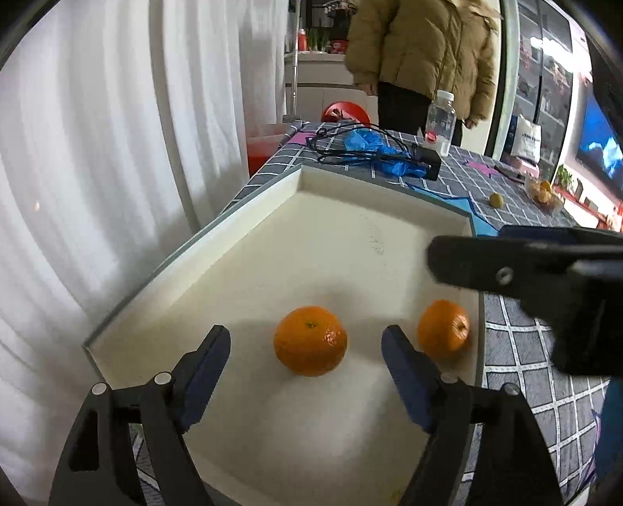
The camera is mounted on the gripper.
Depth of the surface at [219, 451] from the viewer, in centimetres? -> 9 centimetres
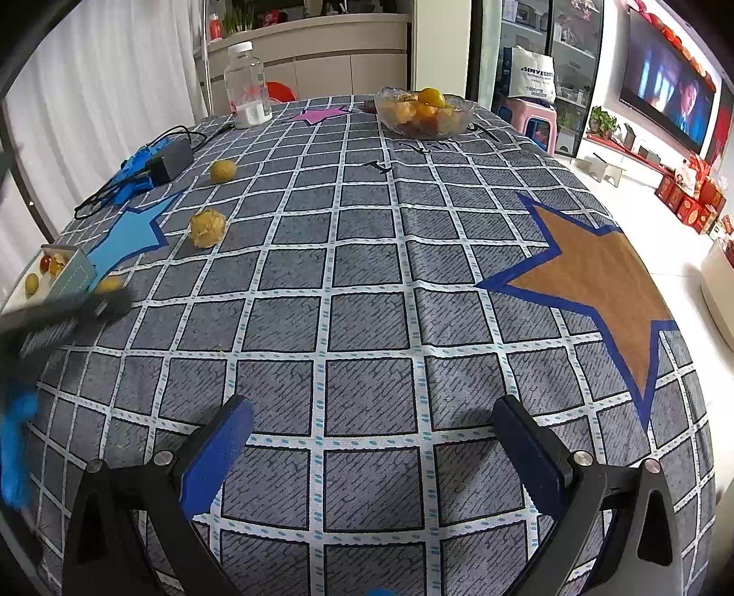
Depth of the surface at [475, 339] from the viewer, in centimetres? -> 13 centimetres
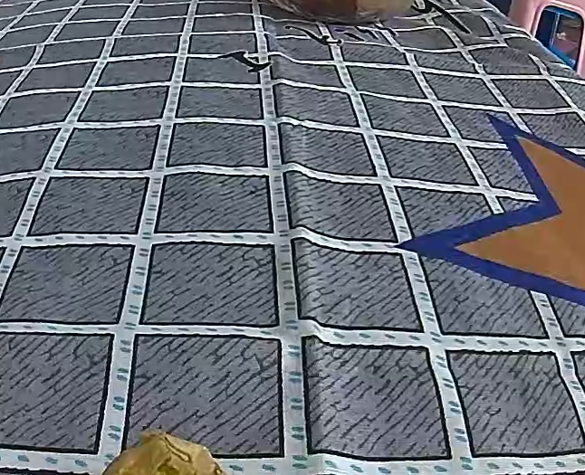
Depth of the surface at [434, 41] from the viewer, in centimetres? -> 35 centimetres
